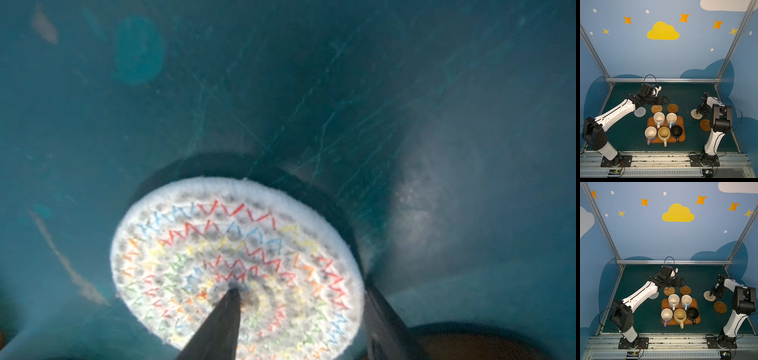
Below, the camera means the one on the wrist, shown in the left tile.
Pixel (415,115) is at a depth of 6.3 cm.
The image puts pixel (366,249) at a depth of 8.6 cm.
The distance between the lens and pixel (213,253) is 8.6 cm.
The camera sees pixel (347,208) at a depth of 7.9 cm.
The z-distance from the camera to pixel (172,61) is 6.7 cm.
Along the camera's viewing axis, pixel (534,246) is 7.4 cm out.
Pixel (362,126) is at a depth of 6.6 cm.
